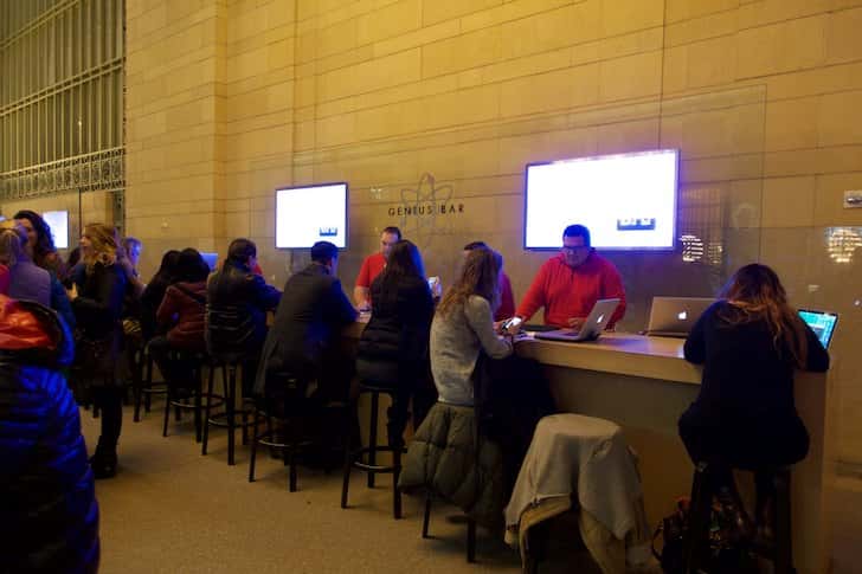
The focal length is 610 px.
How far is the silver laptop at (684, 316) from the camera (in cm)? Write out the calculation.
Endpoints: (652, 299), (714, 301)
Real size ≈ 31.0 cm
Size in pixels = sqrt((714 - 652)^2 + (301 - 299)^2) = 62 px
Depth = focal length * real size / size in pixels = 610 * 31.0 / 62 = 305.0 cm
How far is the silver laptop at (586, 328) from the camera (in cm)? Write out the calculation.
Endpoints: (539, 339), (618, 298)
Real size ≈ 41.6 cm
Size in pixels = sqrt((618 - 539)^2 + (339 - 298)^2) = 89 px
Depth = focal length * real size / size in pixels = 610 * 41.6 / 89 = 285.1 cm
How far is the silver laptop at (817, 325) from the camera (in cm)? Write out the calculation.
Endpoints: (799, 310), (828, 348)
Real size ≈ 21.5 cm
Size in pixels = sqrt((828 - 799)^2 + (348 - 310)^2) = 48 px
Depth = focal length * real size / size in pixels = 610 * 21.5 / 48 = 273.2 cm
